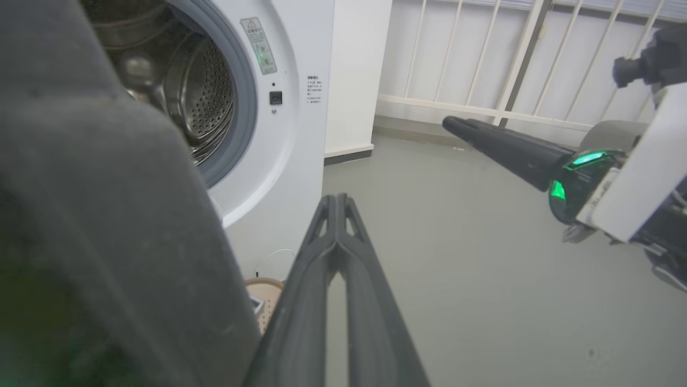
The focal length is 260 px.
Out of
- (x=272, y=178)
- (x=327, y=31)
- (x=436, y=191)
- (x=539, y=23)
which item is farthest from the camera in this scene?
(x=539, y=23)

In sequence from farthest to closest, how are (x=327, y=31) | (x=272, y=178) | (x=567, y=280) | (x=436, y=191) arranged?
(x=436, y=191) → (x=567, y=280) → (x=272, y=178) → (x=327, y=31)

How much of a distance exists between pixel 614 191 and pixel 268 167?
18.84 inches

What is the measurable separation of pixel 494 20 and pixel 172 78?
1813 mm

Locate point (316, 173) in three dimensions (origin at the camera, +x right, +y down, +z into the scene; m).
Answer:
(-0.054, -0.028, 0.563)

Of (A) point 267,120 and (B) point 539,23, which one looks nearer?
(A) point 267,120

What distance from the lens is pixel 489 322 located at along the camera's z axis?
2.171ft

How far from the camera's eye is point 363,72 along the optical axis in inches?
47.43

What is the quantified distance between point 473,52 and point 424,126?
56.1 centimetres

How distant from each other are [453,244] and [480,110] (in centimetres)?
131.6

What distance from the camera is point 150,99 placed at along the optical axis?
65.4cm

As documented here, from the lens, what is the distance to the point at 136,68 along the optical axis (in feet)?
2.026

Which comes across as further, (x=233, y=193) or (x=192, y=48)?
(x=192, y=48)

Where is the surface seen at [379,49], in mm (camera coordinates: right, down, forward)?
(168, -622, 1191)

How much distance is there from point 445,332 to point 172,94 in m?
0.914

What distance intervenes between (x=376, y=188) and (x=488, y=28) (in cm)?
132.5

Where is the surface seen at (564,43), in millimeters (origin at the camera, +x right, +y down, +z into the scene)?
(1340, -868, 1525)

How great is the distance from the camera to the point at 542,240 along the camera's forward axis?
956 mm

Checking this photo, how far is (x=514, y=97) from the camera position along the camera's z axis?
5.597 ft

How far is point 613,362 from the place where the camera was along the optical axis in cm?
59.0

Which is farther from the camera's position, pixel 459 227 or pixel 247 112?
pixel 459 227

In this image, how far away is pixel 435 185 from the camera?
4.110 ft

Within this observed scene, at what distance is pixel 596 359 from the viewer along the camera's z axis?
0.597 meters
